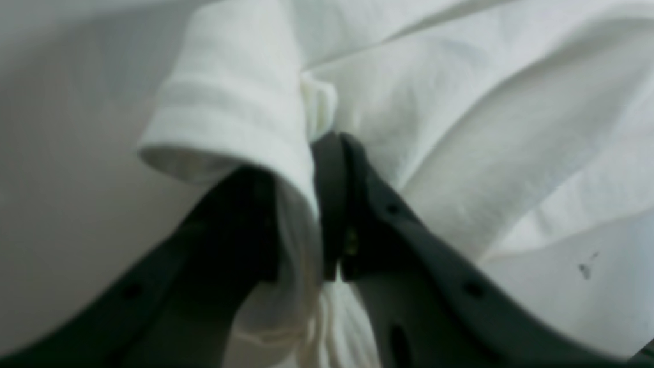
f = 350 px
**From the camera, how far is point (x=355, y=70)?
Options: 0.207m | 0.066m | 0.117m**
0.117m

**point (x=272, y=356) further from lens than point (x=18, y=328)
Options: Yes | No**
Yes

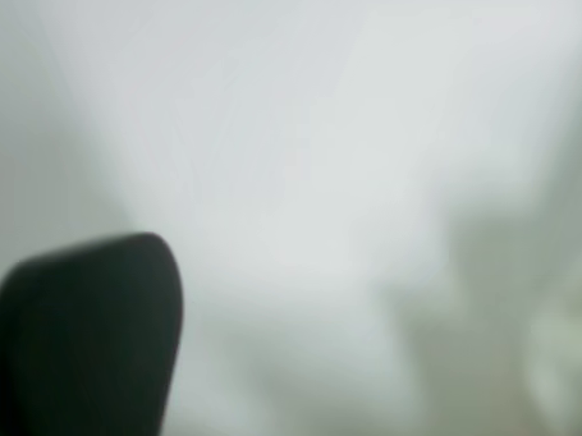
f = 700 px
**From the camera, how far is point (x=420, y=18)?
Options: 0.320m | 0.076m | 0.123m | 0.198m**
0.198m

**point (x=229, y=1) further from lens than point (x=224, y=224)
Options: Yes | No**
Yes

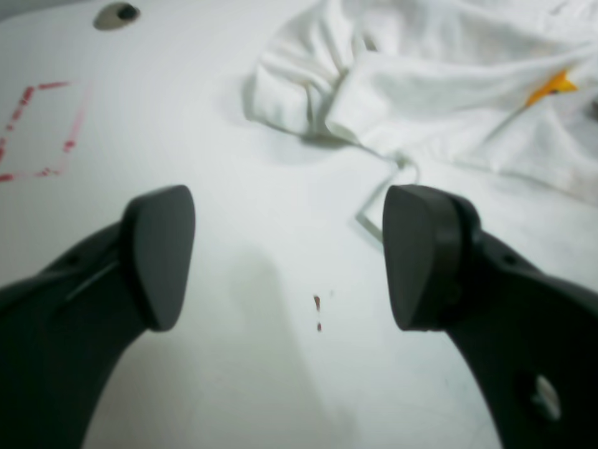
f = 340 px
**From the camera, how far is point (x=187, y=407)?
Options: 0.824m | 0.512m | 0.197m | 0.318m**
0.197m

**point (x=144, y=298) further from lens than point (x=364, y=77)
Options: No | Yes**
No

